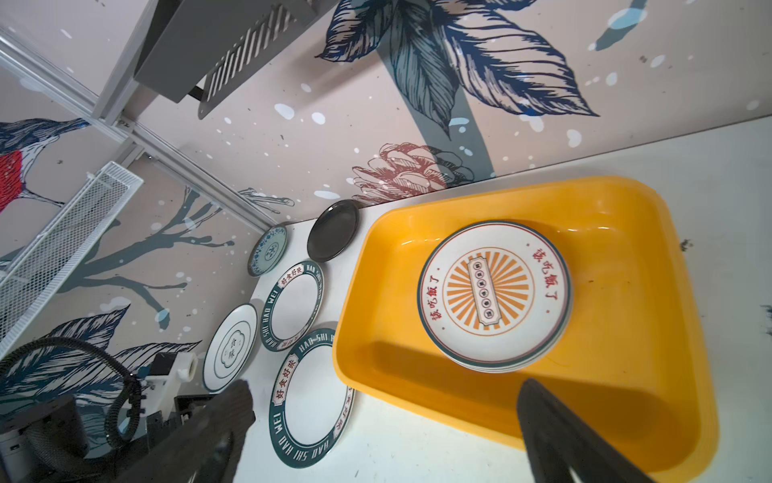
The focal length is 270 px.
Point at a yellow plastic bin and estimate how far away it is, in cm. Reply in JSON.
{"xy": [376, 334], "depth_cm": 41.7}
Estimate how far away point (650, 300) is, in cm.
26.6
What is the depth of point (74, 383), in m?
0.491
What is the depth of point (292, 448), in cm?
40.3
